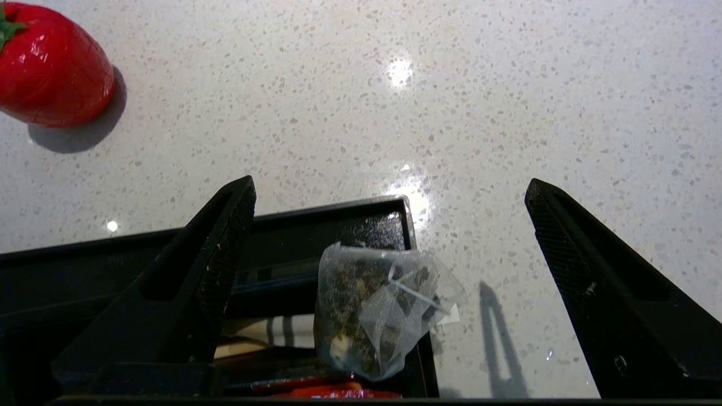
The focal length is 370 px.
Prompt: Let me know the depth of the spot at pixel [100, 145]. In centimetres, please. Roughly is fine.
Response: ~26 centimetres

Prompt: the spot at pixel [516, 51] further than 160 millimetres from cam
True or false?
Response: true

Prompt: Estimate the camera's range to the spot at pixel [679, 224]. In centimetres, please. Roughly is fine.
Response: ~20 centimetres

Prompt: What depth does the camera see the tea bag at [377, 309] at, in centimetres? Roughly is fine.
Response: ~12 centimetres

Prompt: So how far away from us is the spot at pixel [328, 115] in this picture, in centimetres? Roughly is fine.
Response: ~24 centimetres

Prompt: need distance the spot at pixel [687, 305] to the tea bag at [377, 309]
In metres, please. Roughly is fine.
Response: ~0.08 metres

